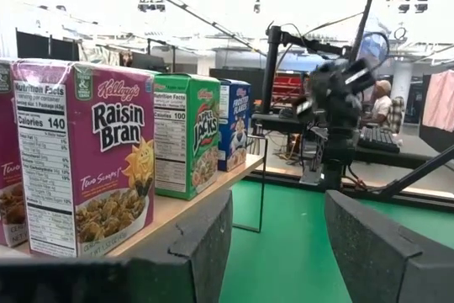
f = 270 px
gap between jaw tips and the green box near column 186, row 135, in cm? 17.0
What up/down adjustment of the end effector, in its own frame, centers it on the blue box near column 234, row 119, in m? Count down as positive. 0.027
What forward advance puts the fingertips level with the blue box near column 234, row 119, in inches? 10.6
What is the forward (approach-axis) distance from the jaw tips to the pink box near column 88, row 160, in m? 0.050
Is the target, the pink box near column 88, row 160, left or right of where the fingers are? left
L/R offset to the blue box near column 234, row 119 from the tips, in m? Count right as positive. -0.039
